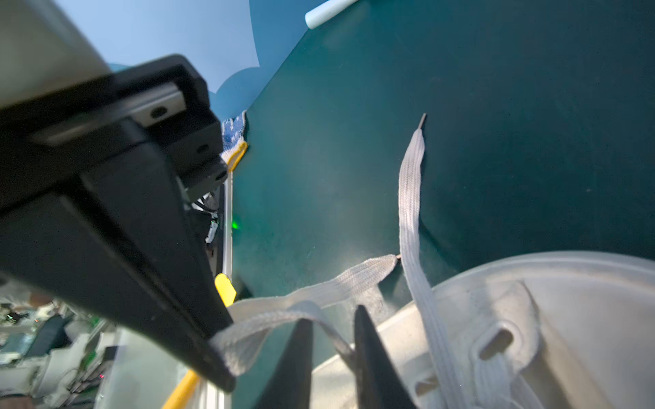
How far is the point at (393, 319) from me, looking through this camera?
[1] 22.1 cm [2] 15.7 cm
[2]
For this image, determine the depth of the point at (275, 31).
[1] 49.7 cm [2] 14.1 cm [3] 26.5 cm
[1]
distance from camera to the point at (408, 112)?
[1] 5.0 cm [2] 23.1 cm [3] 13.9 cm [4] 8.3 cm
[2]
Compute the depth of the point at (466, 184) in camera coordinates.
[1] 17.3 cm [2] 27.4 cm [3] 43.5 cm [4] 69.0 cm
[1]
